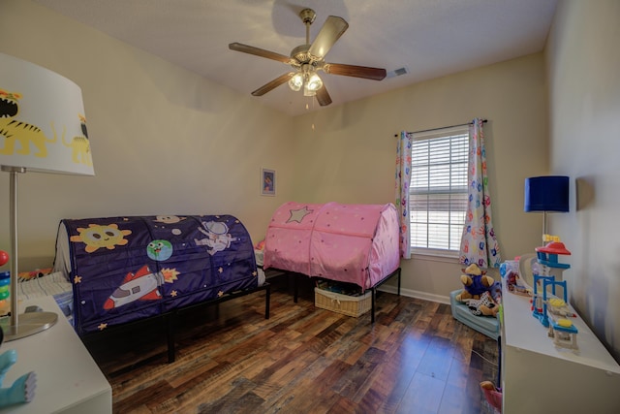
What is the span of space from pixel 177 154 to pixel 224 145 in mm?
633

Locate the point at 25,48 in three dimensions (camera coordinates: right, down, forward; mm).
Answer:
(-2196, -1219, 2021)

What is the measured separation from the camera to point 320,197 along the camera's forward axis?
4.23 metres

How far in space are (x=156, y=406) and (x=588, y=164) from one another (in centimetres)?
275

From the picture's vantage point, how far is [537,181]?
5.53 feet

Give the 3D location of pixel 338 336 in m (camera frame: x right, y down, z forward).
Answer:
(0.26, 1.17, 2.36)

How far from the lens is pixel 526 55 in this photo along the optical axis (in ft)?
8.92

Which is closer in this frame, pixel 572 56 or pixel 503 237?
pixel 572 56

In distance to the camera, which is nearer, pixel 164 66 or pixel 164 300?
pixel 164 300

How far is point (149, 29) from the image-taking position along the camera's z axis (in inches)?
92.9

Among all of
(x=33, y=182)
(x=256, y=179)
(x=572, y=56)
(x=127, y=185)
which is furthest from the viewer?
(x=256, y=179)

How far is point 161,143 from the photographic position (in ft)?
9.32

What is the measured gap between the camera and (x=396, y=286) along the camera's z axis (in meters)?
3.51

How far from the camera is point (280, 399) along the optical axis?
1584 millimetres

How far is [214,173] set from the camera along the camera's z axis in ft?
11.0

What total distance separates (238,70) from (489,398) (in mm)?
3592

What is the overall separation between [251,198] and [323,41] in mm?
2474

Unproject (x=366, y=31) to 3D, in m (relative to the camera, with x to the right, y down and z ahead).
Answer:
(0.51, -1.57, 2.35)

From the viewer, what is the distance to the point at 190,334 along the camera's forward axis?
235 centimetres

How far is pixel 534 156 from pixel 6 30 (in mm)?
4681

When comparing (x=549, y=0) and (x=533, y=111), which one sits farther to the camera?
(x=533, y=111)

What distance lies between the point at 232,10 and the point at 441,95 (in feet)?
8.19

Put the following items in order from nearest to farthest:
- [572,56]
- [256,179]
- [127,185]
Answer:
[572,56] → [127,185] → [256,179]
